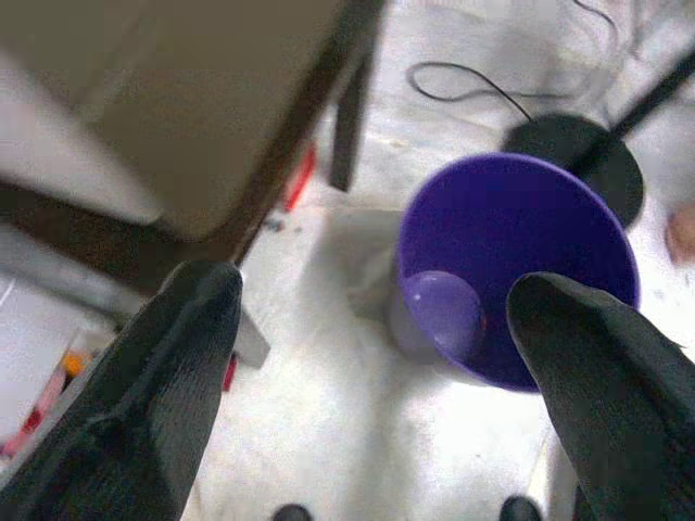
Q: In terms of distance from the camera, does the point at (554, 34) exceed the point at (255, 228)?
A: Yes
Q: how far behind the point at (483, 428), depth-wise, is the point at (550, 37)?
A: Approx. 0.287 m
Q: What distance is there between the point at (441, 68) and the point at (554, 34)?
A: Approx. 0.305 m
